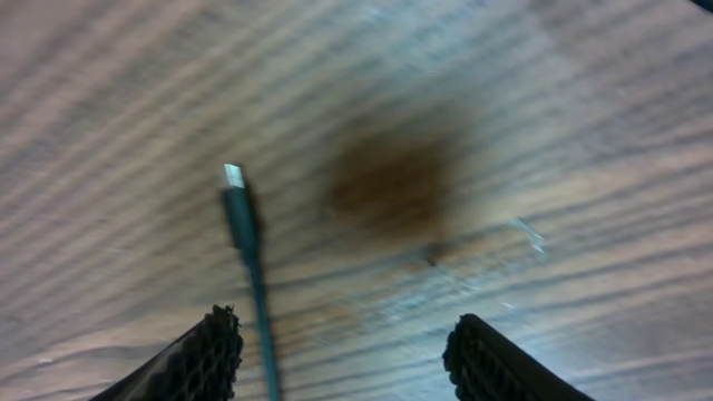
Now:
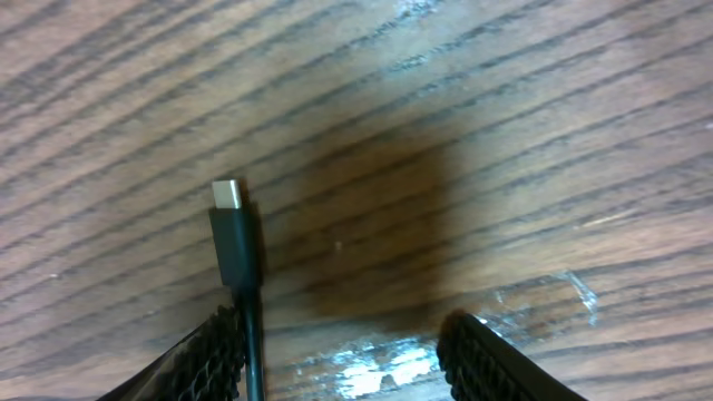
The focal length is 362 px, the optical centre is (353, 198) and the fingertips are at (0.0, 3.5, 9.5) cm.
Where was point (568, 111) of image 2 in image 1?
[503, 89]
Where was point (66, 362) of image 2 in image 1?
[131, 318]
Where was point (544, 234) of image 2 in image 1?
[494, 190]
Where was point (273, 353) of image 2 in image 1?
[282, 303]
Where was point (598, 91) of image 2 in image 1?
[526, 71]
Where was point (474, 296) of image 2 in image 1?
[442, 245]
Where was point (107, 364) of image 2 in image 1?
[163, 318]
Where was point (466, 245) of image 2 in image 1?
[433, 204]
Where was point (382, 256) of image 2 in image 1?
[367, 217]
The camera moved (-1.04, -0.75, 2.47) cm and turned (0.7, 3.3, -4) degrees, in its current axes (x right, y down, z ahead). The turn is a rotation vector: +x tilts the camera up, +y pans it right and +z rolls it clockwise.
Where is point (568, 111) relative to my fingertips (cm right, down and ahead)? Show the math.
In image 1: (503, 89)
Lens distortion: small
With the camera's turn undone = (503, 89) rotated by (-0.7, -3.3, 4) degrees = (486, 106)
Shift in x = 486 - 568 = -82 px
Pixels from centre = 486 - 353 = 133 px
Depth = (focal length × move right - pixels from centre × move ahead) / shift = (362 × (-1.04) - 133 × 2.47) / (-82) = (-376.48 - 328.51) / (-82) = -704.99 / (-82) = 8.6 cm
Right of the camera = (x - centre x) × depth / focal length = (568 - 353) × 8.6 / 362 = 5.1 cm
Down from the camera = (y - centre y) × depth / focal length = (111 - 198) × 8.6 / 362 = -2.1 cm
From the fingertips = (right, down, depth) - fingertips = (5.1, -2.1, 8.6) - (0.0, 3.5, 9.5) = (5.1, -5.6, -0.9) cm
Would the fingertips close on that exact spot? no
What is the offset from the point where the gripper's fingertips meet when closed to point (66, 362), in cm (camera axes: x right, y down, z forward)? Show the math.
In image 1: (131, 318)
Lens distortion: small
With the camera's turn undone = (131, 318) rotated by (-0.7, -3.3, 4) degrees = (92, 310)
Shift in y = 310 - 362 = -52 px
Pixels from centre = 310 - 198 = 112 px
Depth = (focal length × move down - pixels from centre × move ahead) / shift = (362 × (-0.75) - 112 × 2.47) / (-52) = (-271.5 - 276.64) / (-52) = -548.14 / (-52) = 10.5 cm
Right of the camera = (x - centre x) × depth / focal length = (66 - 353) × 10.5 / 362 = -8.3 cm
Down from the camera = (y - centre y) × depth / focal length = (362 - 198) × 10.5 / 362 = 4.8 cm
From the fingertips = (right, down, depth) - fingertips = (-8.3, 4.8, 10.5) - (0.0, 3.5, 9.5) = (-8.3, 1.3, 1.0) cm
Would the fingertips close on that exact spot? no
